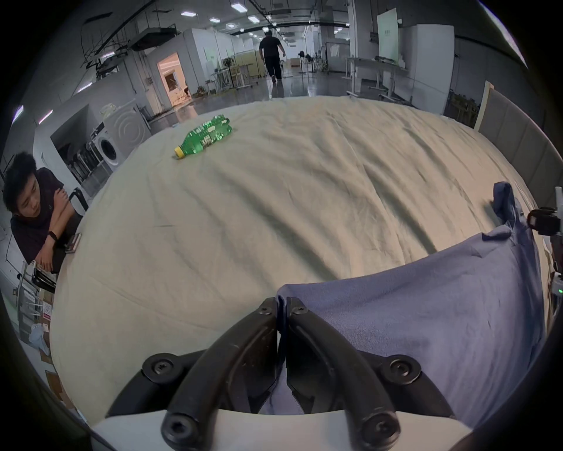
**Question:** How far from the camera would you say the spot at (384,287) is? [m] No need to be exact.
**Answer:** 0.13 m

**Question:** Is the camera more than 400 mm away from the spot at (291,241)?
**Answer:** no

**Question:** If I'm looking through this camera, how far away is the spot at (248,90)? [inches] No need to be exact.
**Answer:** 131 in

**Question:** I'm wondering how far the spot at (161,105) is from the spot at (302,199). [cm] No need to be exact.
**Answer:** 754 cm

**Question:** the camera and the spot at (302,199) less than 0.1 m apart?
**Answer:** no

